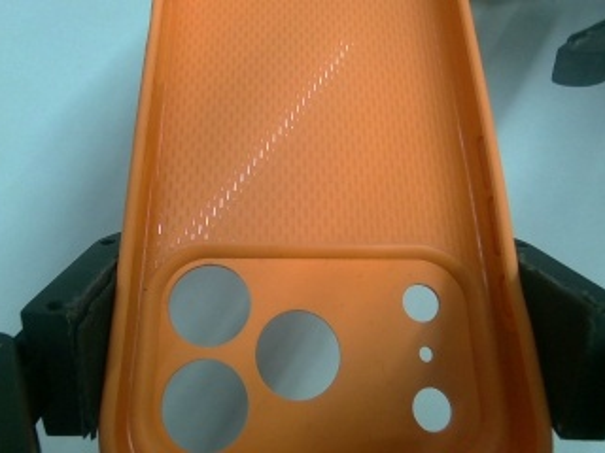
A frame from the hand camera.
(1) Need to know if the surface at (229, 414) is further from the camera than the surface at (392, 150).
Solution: yes
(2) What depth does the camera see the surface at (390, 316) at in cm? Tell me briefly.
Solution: About 7.8 cm.
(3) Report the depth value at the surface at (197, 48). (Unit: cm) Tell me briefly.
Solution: Roughly 9.2 cm.
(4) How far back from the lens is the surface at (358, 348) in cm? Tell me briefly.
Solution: Maybe 7.5 cm.
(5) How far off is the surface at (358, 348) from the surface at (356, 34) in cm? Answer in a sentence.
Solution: They're about 7.3 cm apart.
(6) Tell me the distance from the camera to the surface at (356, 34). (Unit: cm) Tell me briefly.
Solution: Approximately 10.0 cm.
